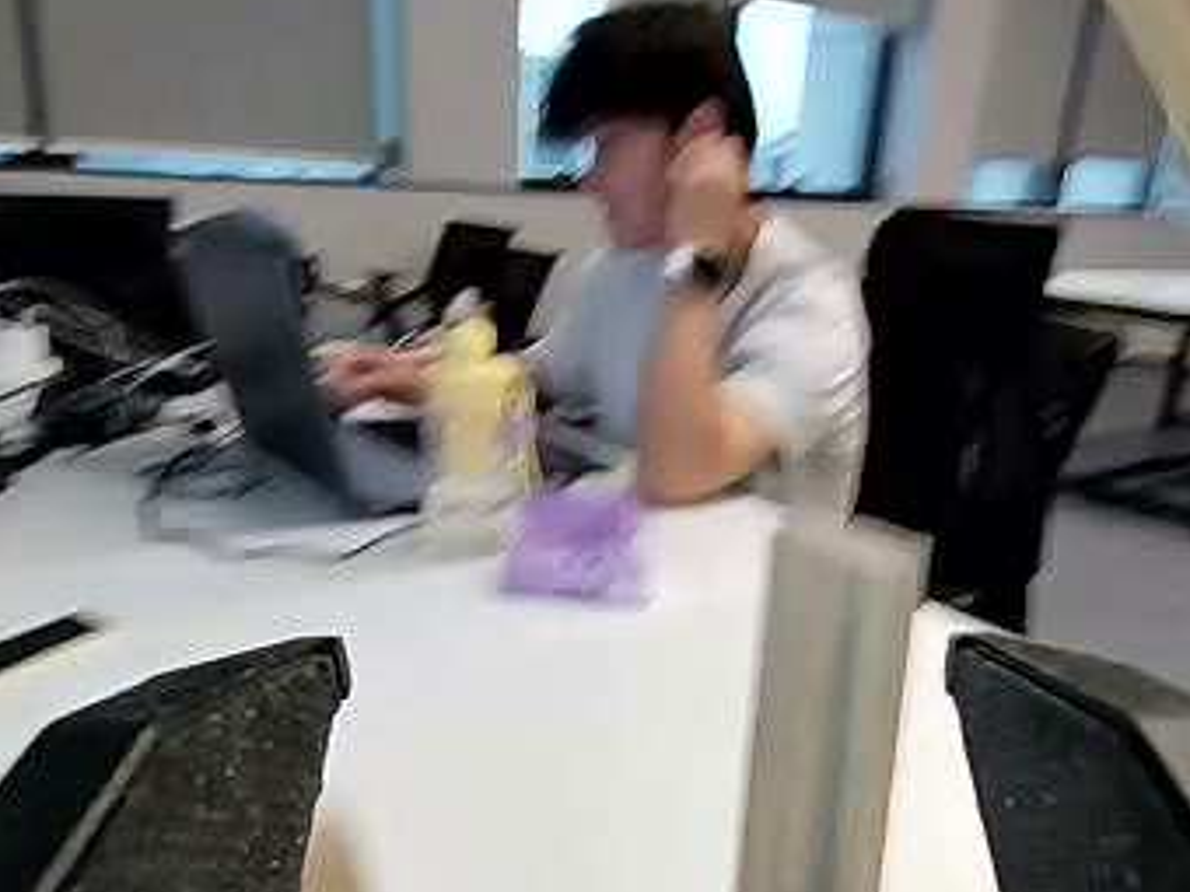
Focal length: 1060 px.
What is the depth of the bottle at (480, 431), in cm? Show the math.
Real size ≈ 8.1 cm
Opposite edges: (427, 430), (528, 433)
Size in pixels = √((528 - 427)² + (433 - 430)²) = 101 px
Distance from the camera = focal length · real size / size in pixels = 1060 · 8.1 / 101 = 85.0 cm
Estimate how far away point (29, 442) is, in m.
1.039
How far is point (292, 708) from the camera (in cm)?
9.1
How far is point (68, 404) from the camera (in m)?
1.101
